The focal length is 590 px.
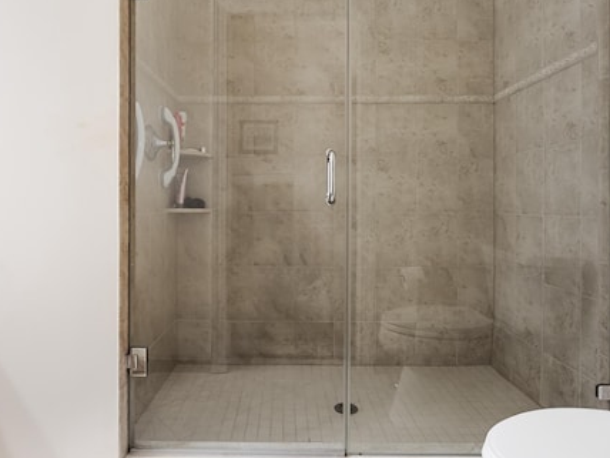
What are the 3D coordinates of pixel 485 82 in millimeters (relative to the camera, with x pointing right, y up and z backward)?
(593, 484, -1939)

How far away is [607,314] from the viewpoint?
195 centimetres

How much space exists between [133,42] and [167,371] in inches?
42.7

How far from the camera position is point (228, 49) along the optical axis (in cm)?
191

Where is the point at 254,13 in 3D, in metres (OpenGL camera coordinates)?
(-0.17, 0.71, -1.90)

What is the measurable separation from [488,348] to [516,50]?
3.26 feet

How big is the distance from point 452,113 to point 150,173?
1.01 m

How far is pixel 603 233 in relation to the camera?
195cm

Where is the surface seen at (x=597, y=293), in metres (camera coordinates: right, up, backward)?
(0.95, -0.21, -1.96)

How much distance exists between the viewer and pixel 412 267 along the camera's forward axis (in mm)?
1965

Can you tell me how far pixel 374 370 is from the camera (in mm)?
1975

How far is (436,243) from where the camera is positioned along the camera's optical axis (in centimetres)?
196

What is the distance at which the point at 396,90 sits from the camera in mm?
1924

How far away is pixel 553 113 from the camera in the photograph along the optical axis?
1967 mm

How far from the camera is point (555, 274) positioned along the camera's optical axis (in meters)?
2.00

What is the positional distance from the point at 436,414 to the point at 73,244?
1.29 metres

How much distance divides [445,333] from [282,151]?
808 mm

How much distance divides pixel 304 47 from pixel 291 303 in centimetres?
84
